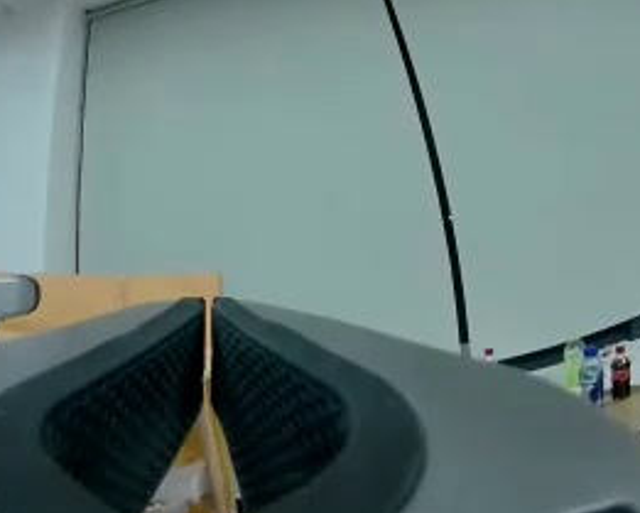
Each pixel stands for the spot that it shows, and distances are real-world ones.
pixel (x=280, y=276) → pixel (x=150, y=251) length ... 2.0 feet
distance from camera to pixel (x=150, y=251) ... 5.5 feet
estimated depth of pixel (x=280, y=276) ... 5.4 feet
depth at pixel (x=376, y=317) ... 5.4 feet
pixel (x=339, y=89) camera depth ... 5.3 feet
